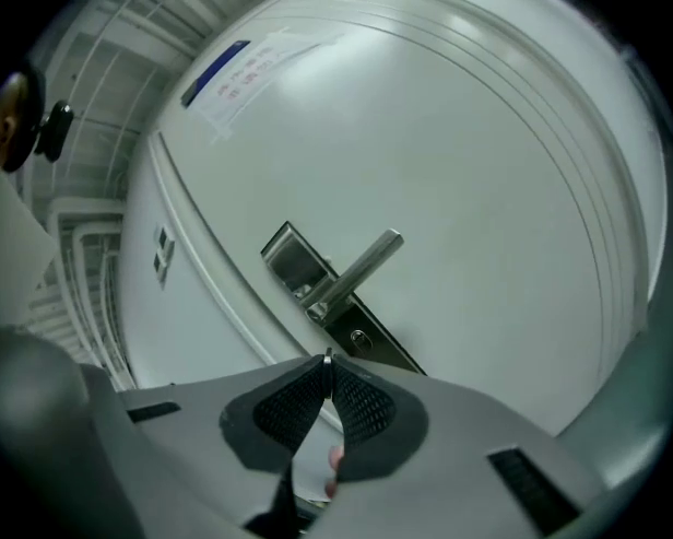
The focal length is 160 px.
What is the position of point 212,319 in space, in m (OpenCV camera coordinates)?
(-0.317, 0.127, 0.351)

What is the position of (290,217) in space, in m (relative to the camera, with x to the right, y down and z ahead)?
(-0.069, -0.079, 0.236)

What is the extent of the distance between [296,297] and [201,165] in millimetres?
365

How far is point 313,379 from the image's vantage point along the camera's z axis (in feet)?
0.299

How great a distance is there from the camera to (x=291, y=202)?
234 millimetres

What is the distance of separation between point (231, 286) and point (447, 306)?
14.82 inches

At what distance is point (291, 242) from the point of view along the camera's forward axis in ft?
0.760

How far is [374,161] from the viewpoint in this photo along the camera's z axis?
0.661 feet

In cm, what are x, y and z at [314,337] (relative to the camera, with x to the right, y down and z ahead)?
(-3.5, 10.8, 25.0)

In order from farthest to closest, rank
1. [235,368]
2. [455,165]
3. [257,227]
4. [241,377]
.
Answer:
[235,368] > [257,227] > [455,165] > [241,377]

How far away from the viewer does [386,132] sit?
0.192 meters

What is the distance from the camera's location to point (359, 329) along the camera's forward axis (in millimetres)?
221

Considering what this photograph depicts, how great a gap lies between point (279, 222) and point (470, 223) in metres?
0.273

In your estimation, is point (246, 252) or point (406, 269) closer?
point (406, 269)

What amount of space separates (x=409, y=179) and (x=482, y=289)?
0.181 m

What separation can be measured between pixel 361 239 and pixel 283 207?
0.418 ft

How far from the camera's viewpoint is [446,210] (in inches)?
7.45

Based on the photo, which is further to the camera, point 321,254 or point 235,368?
point 235,368

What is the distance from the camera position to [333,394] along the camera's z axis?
9.9 centimetres

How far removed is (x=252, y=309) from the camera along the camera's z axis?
0.289 m

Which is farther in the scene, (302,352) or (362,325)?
(302,352)

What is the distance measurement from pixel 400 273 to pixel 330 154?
19.5 centimetres

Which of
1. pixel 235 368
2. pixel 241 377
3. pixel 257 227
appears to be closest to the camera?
pixel 241 377
